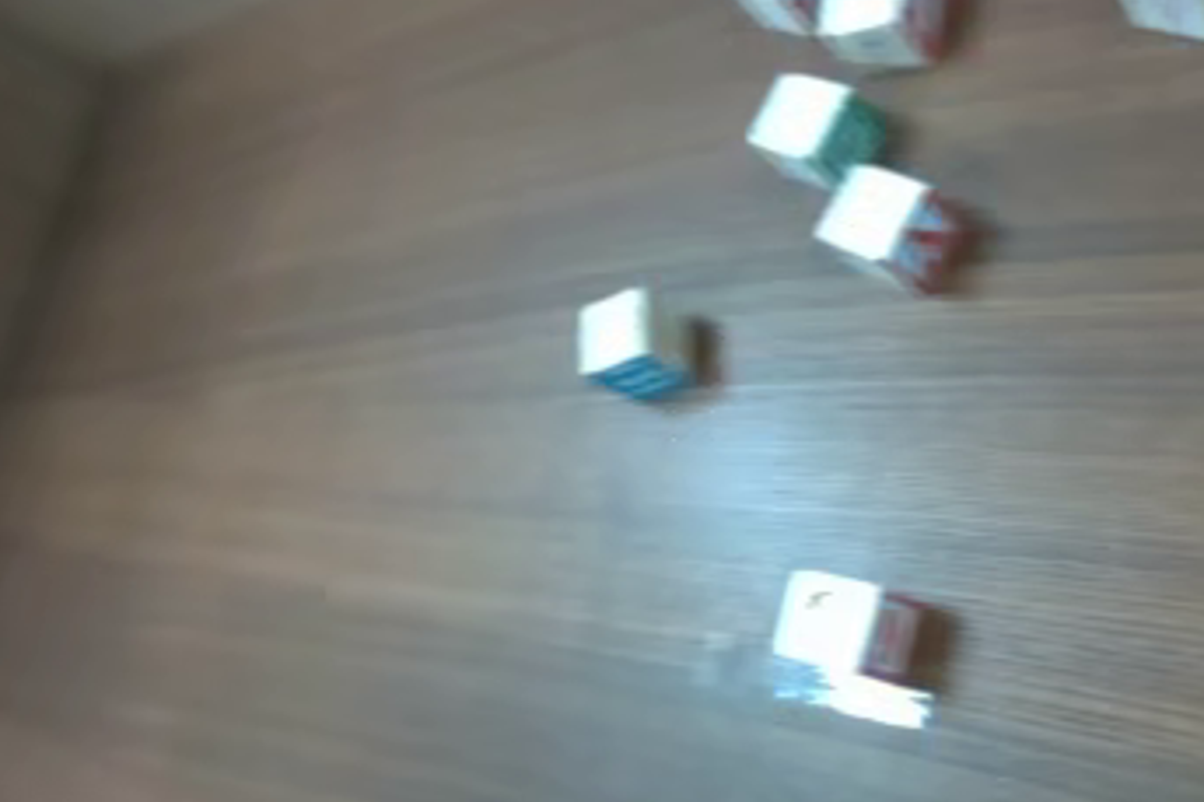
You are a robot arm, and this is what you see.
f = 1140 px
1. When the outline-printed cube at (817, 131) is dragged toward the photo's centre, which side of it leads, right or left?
Left
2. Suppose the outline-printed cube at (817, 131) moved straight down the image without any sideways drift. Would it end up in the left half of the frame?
No
